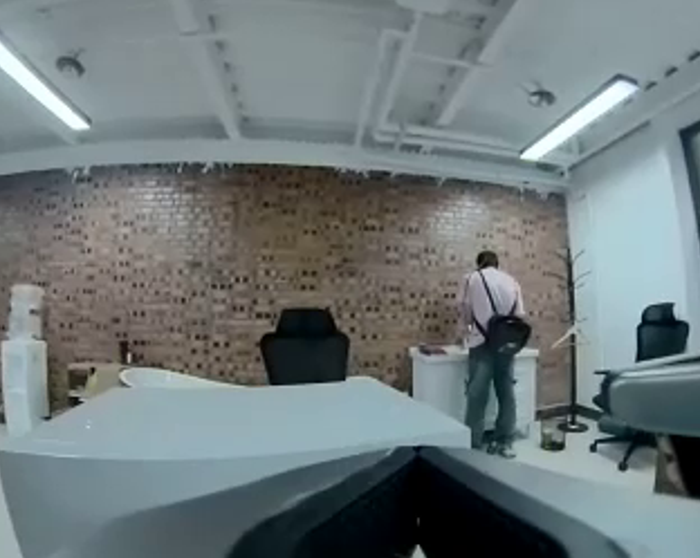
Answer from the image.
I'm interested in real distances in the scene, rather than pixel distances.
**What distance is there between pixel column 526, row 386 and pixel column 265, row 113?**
Approx. 3.43 m.

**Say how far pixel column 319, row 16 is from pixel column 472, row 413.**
Approx. 2.95 m.

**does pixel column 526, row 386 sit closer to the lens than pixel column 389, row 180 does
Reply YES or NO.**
YES.

